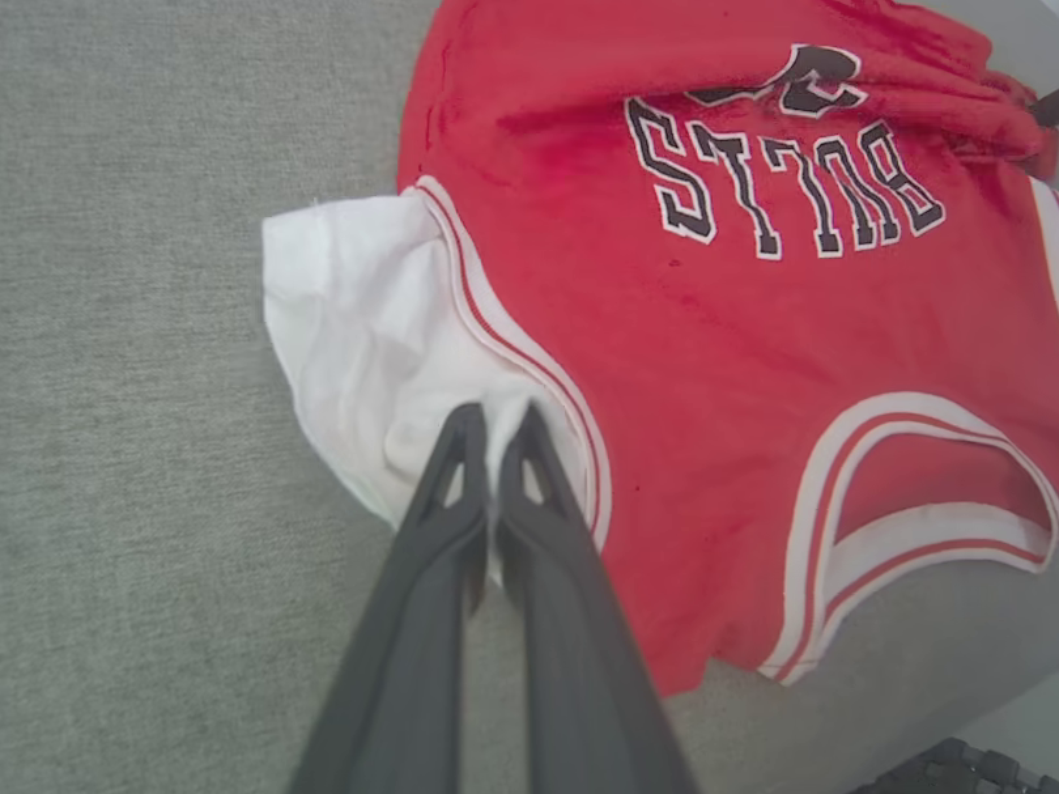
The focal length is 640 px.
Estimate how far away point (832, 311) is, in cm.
24.4
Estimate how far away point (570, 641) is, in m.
0.065
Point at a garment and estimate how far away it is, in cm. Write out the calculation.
Pixel: (840, 344)
Opposite edges: (414, 74), (1050, 554)
Size in the image = √((1050 - 414)² + (554 - 74)²) = 797 px
Real size ≈ 31.6 cm
Depth = focal length × real size / size in the image = 640 × 31.6 / 797 = 25.4 cm
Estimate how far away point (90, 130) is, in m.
0.189
